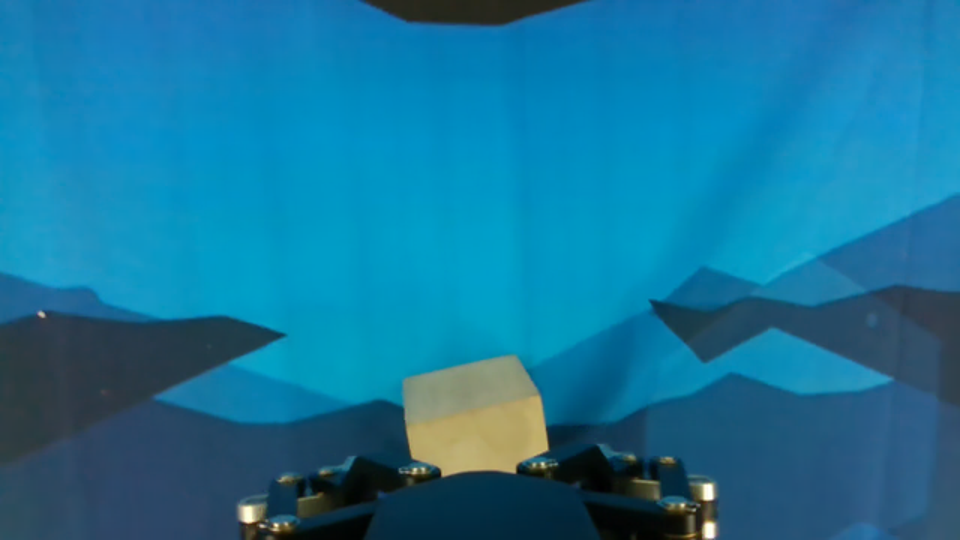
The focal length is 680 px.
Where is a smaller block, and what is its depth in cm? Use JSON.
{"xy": [471, 404], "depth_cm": 25.2}
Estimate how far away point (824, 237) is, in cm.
35.3
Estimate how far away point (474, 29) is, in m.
0.312
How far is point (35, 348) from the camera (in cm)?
31.2
